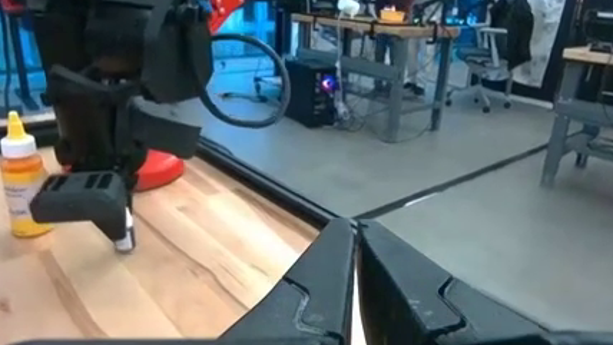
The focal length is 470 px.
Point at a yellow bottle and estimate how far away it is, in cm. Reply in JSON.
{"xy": [23, 172], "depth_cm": 42.8}
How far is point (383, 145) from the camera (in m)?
3.111
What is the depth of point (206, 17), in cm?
33.2
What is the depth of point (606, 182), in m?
2.787
